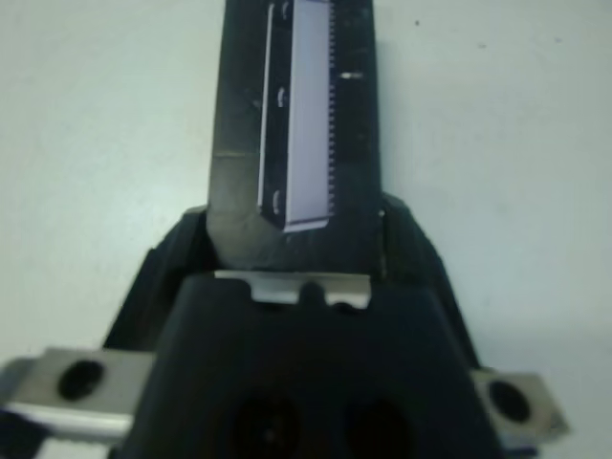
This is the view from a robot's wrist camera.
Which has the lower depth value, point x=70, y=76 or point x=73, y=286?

Point x=73, y=286 is closest.

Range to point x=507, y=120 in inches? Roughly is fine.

5 inches.

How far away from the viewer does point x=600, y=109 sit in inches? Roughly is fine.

I'd say 4 inches.

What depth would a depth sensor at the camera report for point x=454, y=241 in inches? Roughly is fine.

Its depth is about 4 inches.

